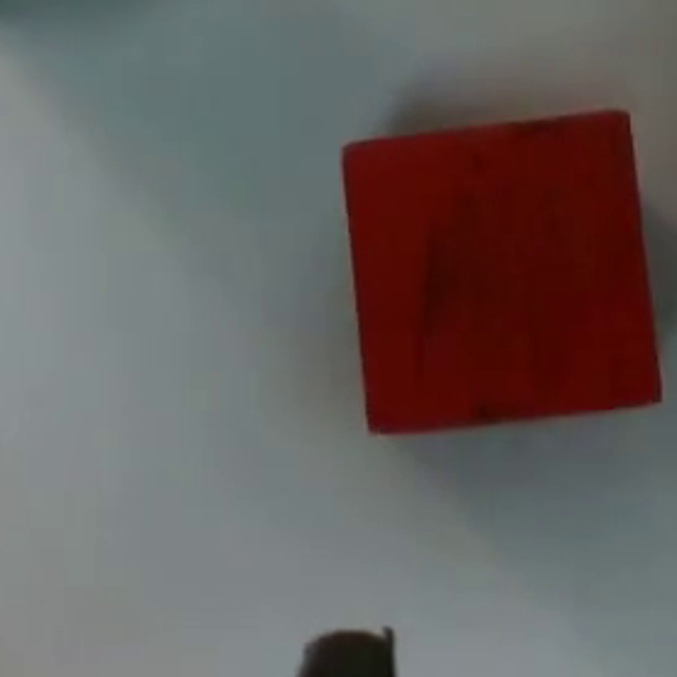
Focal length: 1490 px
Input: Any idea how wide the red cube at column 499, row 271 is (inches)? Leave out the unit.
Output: 1.9
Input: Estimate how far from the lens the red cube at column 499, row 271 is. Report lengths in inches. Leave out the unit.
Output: 9.6
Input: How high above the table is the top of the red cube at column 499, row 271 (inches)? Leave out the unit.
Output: 1.9
